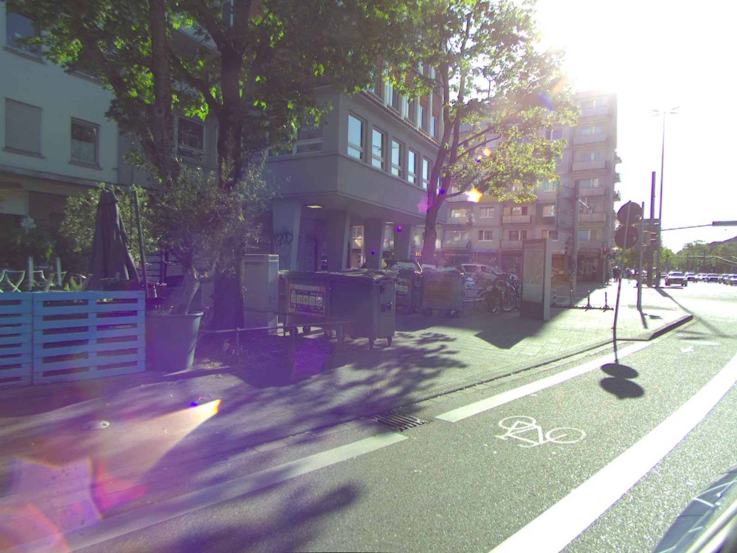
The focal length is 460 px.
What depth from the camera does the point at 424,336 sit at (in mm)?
9649

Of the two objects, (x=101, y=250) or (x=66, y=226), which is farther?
(x=66, y=226)

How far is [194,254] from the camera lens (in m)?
6.01

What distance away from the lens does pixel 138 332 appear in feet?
18.4

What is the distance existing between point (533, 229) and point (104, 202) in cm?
5408

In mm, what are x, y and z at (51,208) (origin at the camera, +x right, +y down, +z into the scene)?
(-10525, -2163, 14572)

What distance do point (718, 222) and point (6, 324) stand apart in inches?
2249

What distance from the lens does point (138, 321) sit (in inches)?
223

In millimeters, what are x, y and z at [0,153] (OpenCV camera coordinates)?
(-11203, -3601, 13222)

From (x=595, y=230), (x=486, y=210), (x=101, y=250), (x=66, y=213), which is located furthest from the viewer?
(x=486, y=210)

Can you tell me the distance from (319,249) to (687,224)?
40640mm

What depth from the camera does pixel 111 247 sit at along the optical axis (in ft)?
22.9

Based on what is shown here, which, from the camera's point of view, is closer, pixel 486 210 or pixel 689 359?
pixel 689 359

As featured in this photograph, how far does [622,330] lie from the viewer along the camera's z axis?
37.5 ft

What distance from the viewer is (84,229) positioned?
303 inches

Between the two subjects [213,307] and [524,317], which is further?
[524,317]

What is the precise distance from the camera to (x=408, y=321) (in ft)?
39.5

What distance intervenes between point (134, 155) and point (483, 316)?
32.9ft

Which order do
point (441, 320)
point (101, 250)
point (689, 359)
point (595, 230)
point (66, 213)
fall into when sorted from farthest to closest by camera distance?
1. point (595, 230)
2. point (441, 320)
3. point (689, 359)
4. point (66, 213)
5. point (101, 250)

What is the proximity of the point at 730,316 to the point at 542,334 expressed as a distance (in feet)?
30.6

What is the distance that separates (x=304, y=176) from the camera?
1817 cm

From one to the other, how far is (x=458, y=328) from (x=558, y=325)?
9.64ft

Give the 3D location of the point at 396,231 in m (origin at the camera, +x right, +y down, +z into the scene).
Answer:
(1.81, -2.85, 30.32)
